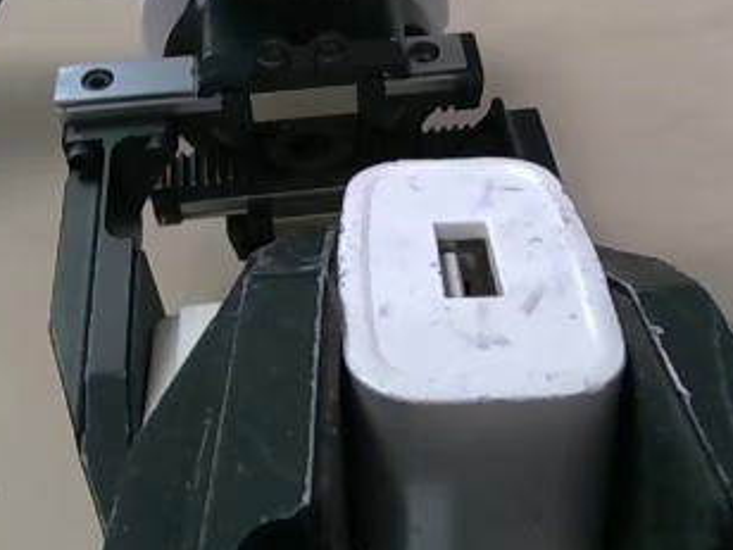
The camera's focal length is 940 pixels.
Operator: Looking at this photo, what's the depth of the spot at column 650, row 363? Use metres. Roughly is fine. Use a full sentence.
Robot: Looking through the camera, the spot at column 650, row 363 is about 0.07 metres away.
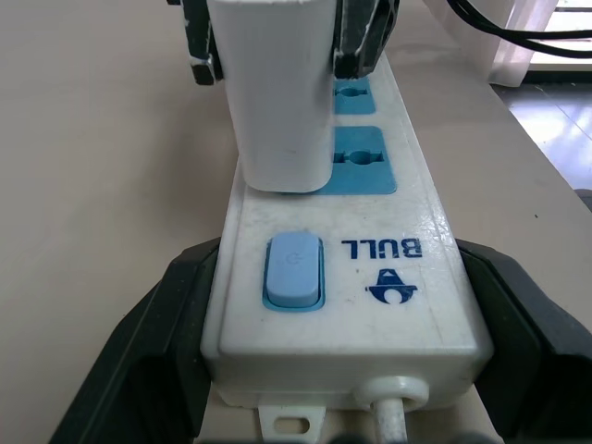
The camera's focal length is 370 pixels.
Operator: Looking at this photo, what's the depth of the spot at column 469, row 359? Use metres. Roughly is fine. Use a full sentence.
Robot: Looking through the camera, the spot at column 469, row 359 is about 0.07 metres away.
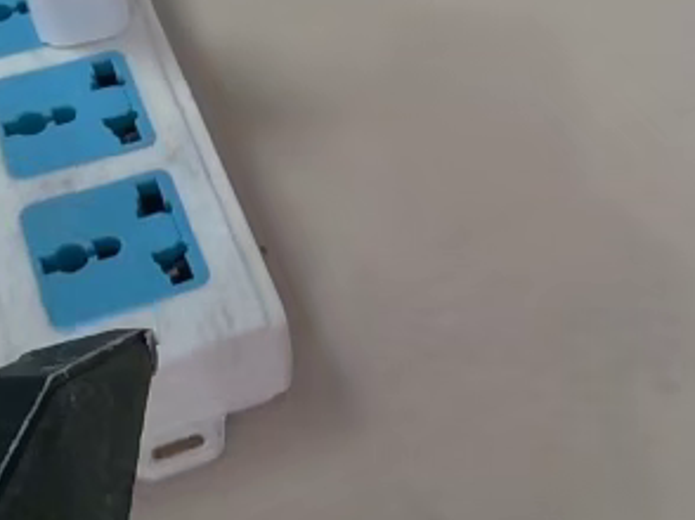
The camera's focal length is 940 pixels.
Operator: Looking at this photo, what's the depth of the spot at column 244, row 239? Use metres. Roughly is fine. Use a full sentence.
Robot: Looking through the camera, the spot at column 244, row 239 is about 0.20 metres away.
